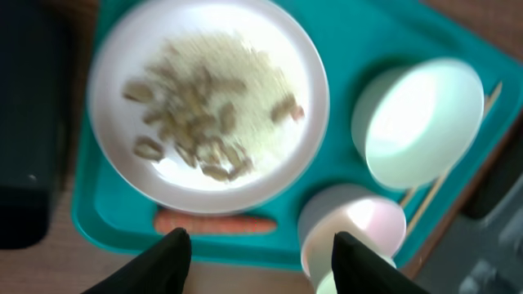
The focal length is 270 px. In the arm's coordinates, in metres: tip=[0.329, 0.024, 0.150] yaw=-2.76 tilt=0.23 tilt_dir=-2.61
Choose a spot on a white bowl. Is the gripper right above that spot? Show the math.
White bowl: pixel (418, 114)
Going straight down, the gripper lands at: (222, 122)
Error right in the picture ≈ 0.205 m
Error up in the picture ≈ -0.011 m (measured in the arm's xy plane; from this camera angle, the point appears above the landing spot)
Picture right, in the arm's axes = (cos(yaw), sin(yaw)) = (cos(-2.76), sin(-2.76)) = (-0.928, -0.372)
Picture up, in the arm's axes = (-sin(yaw), cos(yaw)) = (0.372, -0.928)
Move = error right * picture right + error up * picture up = 0.205 * (-0.928, -0.372) + (-0.011) * (0.372, -0.928) = (-0.194, -0.066) m
Target = tip + move = (0.329, 0.024) + (-0.194, -0.066) = (0.135, -0.042) m
Distance to move = sqrt((-0.194)^2 + (-0.066)^2) = 0.205 m
Lined up (within 0.02 m)? 0.205 >= 0.02, so no
